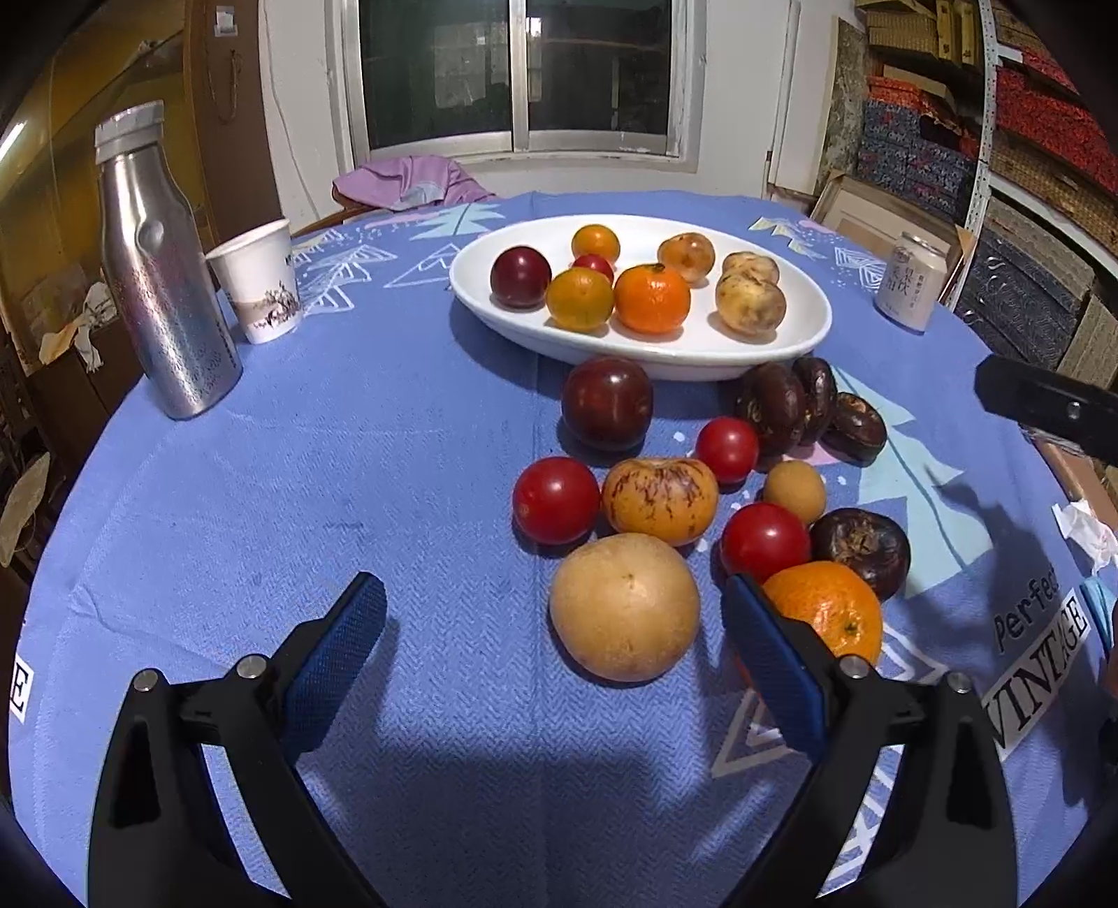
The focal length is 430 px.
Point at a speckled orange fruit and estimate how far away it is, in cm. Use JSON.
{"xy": [661, 500], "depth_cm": 13.1}
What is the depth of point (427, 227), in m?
0.43
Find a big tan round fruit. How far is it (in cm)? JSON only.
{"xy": [625, 606], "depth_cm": 10.7}
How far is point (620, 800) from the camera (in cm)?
9.2
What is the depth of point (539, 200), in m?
0.48
